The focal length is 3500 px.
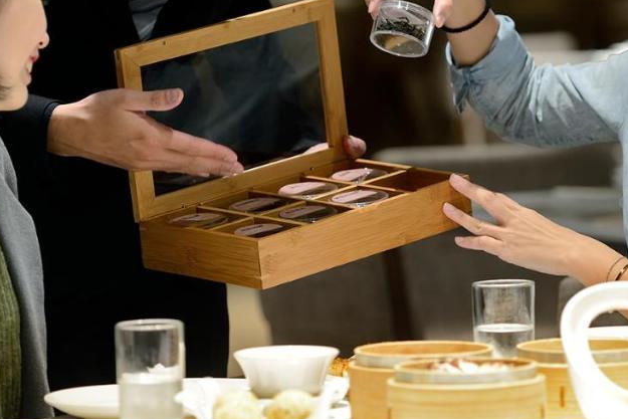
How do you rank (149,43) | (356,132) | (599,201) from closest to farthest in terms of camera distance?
(149,43) < (599,201) < (356,132)

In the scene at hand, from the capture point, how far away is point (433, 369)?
4.05 m

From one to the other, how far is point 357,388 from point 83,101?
4.08ft

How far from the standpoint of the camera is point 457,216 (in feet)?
17.4

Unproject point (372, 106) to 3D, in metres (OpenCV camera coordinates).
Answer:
(0.32, -0.57, 19.12)

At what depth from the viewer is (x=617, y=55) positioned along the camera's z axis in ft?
19.3

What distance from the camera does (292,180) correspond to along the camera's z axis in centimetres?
561

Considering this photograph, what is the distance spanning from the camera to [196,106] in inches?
216

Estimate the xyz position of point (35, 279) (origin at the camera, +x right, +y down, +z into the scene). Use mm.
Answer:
(-381, 96, 4796)

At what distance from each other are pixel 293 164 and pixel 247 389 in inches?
53.6

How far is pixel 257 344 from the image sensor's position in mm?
13236

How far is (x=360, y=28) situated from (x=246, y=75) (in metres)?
13.6

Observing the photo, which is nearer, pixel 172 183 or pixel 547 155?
pixel 172 183

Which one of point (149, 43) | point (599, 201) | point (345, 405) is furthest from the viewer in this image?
point (599, 201)

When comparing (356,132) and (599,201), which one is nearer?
(599,201)

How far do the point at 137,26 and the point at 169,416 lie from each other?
5.75 ft

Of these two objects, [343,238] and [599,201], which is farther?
[599,201]

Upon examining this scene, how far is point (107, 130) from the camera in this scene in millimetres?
5197

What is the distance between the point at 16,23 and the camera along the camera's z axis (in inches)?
179

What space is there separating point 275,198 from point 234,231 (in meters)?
0.38

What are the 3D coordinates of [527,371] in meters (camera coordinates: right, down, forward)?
(0.24, 0.18, 3.96)

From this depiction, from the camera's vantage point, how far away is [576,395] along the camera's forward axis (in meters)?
3.91

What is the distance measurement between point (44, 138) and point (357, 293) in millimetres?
2947
